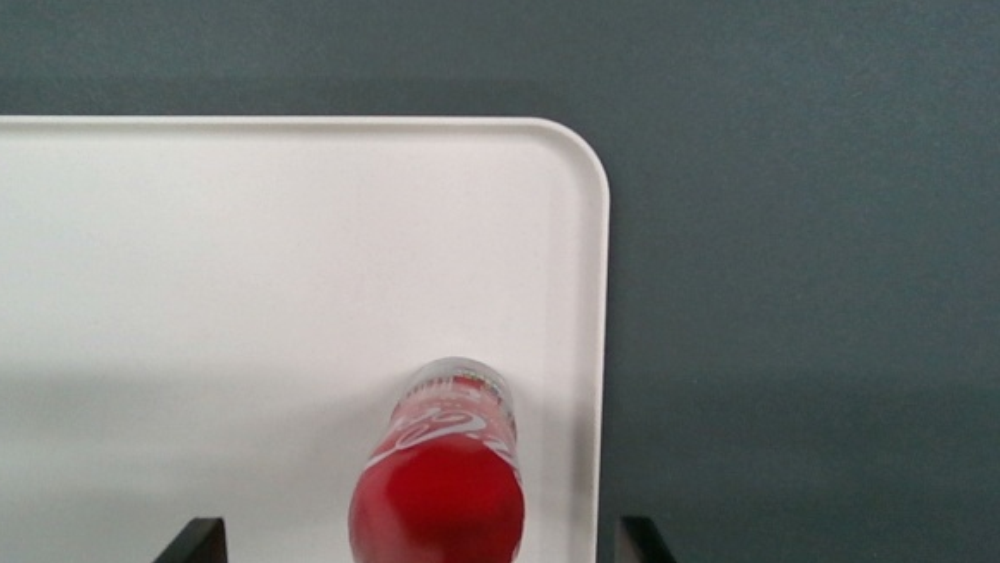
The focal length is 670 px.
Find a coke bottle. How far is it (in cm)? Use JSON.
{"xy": [436, 553], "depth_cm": 16.3}
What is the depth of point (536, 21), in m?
0.286
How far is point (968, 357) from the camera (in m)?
0.297
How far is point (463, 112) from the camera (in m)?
0.291
